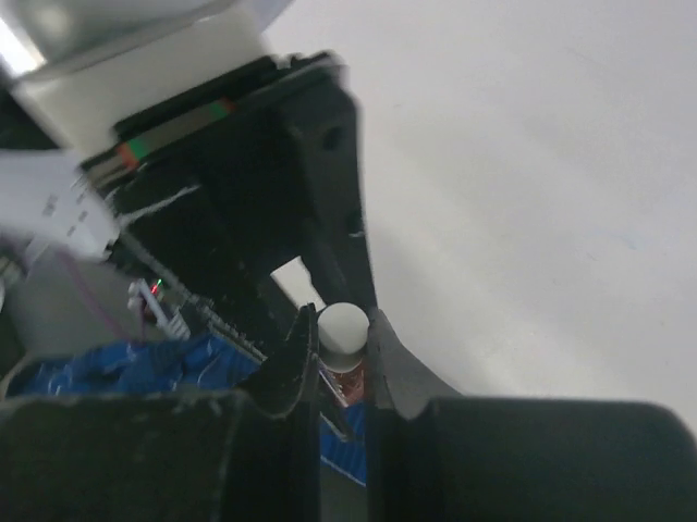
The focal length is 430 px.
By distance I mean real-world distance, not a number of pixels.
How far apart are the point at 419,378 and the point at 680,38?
0.564m

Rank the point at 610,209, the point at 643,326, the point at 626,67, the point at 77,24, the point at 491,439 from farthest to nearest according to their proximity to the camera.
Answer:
the point at 626,67, the point at 610,209, the point at 643,326, the point at 77,24, the point at 491,439

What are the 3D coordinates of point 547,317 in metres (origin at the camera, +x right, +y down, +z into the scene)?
(0.197, 0.050, 0.421)

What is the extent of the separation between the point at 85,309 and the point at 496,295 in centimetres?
59.5

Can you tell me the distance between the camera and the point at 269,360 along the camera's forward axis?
96 mm

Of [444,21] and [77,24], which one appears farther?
[444,21]

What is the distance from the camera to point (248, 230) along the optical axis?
0.143 meters

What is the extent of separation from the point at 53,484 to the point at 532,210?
0.483 metres

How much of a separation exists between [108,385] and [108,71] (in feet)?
1.658

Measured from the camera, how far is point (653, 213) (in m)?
0.413

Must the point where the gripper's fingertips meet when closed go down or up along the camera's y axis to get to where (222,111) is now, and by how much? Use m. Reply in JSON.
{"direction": "up", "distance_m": 0.057}

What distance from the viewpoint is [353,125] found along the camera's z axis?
118 mm

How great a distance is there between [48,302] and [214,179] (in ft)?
2.372

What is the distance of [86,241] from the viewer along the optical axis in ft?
1.397

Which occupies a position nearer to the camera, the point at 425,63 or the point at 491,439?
the point at 491,439

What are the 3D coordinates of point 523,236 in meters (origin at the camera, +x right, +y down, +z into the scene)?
(0.185, -0.032, 0.451)

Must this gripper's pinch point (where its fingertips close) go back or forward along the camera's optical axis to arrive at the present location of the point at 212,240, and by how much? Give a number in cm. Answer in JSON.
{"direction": "back", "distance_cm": 3.4}

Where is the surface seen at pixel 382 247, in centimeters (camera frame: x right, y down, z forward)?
(3.9, -2.3, 50.5)

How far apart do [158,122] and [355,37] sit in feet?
1.925

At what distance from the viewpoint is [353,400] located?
0.508 ft

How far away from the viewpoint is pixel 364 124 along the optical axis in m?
0.562

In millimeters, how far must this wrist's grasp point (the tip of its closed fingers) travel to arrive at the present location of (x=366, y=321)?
27

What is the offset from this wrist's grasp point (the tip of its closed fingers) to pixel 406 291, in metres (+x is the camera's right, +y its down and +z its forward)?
(0.066, 0.011, 0.330)

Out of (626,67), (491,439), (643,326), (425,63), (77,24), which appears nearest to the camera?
(491,439)

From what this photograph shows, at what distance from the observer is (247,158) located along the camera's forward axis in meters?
0.119

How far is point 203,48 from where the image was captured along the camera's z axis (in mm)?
103

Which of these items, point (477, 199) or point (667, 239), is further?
point (477, 199)
